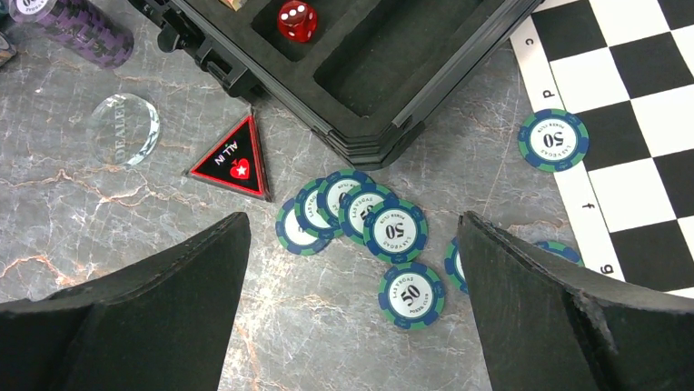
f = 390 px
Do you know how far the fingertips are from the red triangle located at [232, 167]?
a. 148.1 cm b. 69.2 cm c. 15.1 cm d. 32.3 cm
c.
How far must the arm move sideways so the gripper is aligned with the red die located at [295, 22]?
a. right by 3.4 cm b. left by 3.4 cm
b.
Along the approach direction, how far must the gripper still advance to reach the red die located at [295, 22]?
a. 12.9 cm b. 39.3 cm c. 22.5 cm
a.
